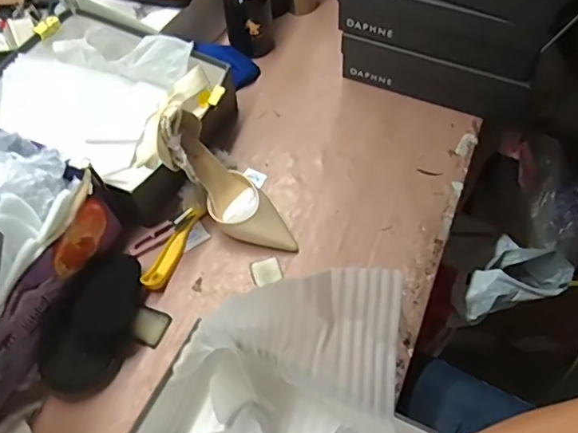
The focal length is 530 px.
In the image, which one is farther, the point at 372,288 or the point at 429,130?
the point at 429,130

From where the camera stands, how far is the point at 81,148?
2.739 ft

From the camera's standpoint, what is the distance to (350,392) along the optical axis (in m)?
0.571

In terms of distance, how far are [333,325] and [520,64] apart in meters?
0.492

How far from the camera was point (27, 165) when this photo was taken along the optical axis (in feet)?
2.107

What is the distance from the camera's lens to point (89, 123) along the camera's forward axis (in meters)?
0.838

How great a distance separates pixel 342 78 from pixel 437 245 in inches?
13.40

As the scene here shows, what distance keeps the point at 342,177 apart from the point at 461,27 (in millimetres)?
273

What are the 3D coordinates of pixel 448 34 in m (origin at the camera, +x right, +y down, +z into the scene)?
(0.227, -0.260, 0.743)

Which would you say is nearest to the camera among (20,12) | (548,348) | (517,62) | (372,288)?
(372,288)

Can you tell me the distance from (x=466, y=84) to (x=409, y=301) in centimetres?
36.0

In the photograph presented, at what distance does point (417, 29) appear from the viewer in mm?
762

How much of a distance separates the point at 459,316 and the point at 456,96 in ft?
1.174

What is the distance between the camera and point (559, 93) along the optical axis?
3.322 ft

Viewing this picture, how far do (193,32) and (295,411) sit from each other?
25.89 inches

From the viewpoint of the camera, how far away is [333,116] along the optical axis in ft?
2.846

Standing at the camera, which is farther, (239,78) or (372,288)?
(239,78)

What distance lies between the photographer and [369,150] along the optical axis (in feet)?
2.730

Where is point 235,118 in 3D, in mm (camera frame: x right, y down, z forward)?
(-87, -162, 887)

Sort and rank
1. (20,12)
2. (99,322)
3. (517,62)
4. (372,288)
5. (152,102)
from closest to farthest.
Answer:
(372,288), (99,322), (517,62), (152,102), (20,12)

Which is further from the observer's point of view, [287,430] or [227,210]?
[227,210]

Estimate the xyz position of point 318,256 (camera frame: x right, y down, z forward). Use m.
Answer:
(0.042, 0.057, 0.754)

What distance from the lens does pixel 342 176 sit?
81.8 cm
